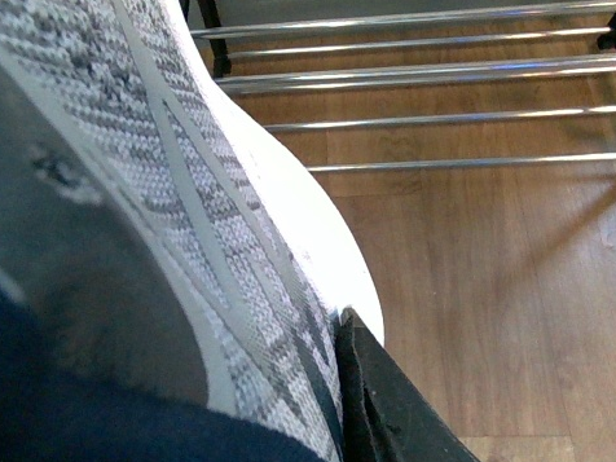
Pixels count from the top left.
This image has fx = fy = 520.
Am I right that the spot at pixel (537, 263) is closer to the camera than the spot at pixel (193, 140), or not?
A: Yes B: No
B
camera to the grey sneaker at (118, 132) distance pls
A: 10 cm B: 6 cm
B
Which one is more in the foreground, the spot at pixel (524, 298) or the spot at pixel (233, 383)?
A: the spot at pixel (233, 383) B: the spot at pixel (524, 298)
A
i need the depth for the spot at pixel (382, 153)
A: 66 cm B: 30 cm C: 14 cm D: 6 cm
A
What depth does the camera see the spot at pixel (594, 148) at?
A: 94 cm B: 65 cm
B
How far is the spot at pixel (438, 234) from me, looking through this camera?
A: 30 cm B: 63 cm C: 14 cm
B
